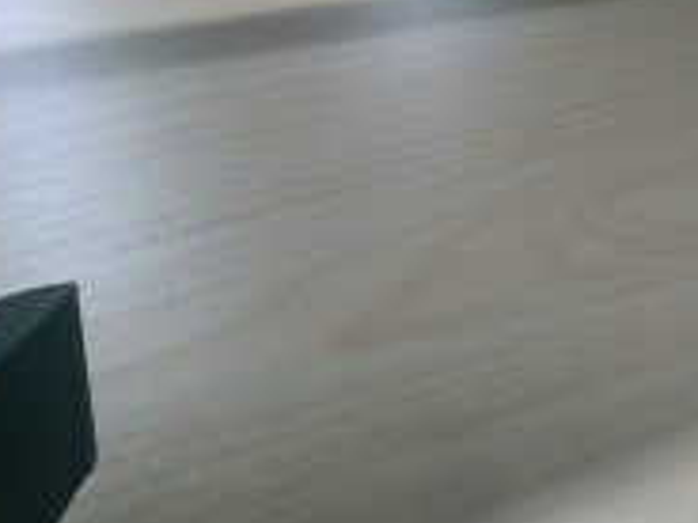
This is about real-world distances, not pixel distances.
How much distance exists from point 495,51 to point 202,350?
0.203 m

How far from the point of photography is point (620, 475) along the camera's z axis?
174mm

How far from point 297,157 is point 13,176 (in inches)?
3.44

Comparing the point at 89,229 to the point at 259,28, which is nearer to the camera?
the point at 89,229

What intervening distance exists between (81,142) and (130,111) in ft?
0.081

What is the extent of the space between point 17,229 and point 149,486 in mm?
101

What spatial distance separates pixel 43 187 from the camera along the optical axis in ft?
0.826

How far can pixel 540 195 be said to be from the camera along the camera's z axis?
10.13 inches

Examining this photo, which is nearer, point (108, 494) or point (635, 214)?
point (108, 494)

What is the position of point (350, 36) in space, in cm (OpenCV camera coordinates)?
(0.1, -9.5, 34.6)

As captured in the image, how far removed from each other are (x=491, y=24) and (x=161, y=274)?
21.1 centimetres

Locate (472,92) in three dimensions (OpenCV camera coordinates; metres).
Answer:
(0.047, -0.064, 0.309)

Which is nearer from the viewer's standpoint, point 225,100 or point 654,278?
point 654,278

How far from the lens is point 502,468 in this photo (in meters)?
0.174

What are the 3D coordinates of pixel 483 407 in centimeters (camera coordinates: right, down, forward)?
(3.1, 3.3, 18.8)

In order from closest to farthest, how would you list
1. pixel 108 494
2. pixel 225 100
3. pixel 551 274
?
pixel 108 494
pixel 551 274
pixel 225 100

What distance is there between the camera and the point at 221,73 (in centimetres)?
31.4

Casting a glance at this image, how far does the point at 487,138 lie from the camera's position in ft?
0.933

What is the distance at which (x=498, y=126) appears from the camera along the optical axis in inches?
11.45

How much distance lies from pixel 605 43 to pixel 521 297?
18.3 cm

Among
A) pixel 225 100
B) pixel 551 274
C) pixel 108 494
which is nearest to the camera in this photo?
pixel 108 494

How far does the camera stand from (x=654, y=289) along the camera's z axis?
0.731ft

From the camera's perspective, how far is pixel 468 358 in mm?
200
